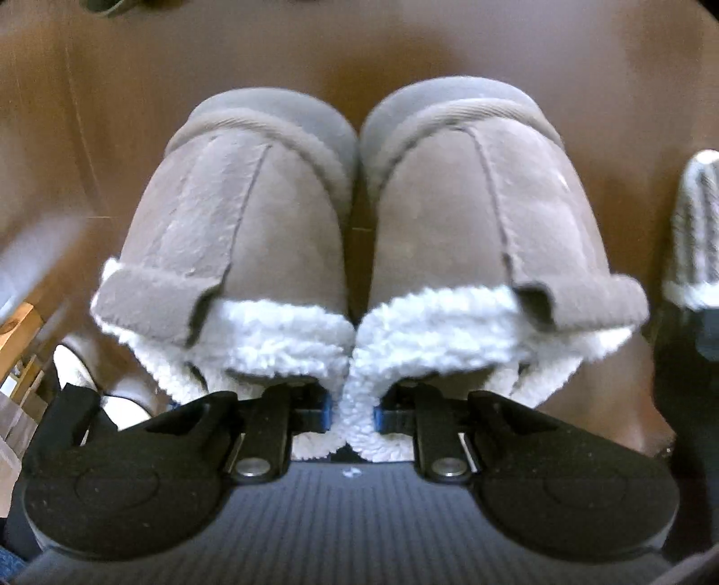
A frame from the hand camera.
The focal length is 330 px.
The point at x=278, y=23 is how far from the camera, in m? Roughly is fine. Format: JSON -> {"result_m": 0.24}
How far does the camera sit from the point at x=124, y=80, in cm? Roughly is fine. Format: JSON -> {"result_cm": 28}
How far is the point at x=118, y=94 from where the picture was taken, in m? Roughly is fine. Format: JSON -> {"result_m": 0.30}
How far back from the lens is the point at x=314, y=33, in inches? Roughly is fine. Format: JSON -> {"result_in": 10}
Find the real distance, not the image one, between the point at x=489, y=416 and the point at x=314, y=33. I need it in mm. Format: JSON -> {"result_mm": 323}
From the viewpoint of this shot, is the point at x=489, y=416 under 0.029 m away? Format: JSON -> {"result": false}
